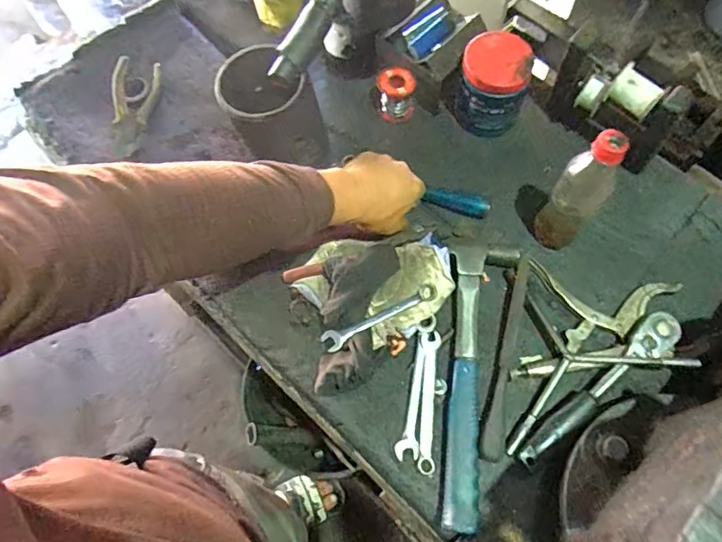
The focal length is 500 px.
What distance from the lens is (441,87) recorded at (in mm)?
677

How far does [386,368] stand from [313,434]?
497 mm

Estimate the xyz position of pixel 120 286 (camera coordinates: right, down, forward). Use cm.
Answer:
(-17.0, 1.1, 37.7)

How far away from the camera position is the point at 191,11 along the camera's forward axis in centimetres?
78.1

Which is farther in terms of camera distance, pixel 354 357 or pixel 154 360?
pixel 154 360

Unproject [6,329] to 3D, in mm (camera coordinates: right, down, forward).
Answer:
(-185, 31, 283)

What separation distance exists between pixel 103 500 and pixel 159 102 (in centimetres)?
56.3

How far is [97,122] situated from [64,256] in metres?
0.477

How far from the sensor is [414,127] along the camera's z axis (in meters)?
0.728

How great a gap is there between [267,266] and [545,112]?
43.0 centimetres

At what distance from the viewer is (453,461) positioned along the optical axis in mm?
520

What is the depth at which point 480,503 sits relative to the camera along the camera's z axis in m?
0.513

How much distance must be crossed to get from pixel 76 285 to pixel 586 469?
48.2 cm

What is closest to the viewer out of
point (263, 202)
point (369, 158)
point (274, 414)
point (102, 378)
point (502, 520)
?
point (263, 202)

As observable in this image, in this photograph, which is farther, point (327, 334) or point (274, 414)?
point (274, 414)

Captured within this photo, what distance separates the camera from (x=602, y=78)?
61.1 cm

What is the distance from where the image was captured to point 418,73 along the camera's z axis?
0.664 meters

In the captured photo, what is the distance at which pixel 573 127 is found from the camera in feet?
2.187

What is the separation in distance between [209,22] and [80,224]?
22.20 inches

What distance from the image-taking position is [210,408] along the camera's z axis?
4.240ft

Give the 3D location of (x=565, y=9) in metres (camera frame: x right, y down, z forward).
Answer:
(0.448, -0.574, 1.068)

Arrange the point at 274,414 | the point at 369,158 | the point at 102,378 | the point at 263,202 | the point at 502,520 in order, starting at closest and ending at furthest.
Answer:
the point at 263,202 < the point at 502,520 < the point at 369,158 < the point at 274,414 < the point at 102,378

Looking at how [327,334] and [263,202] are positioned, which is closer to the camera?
[263,202]
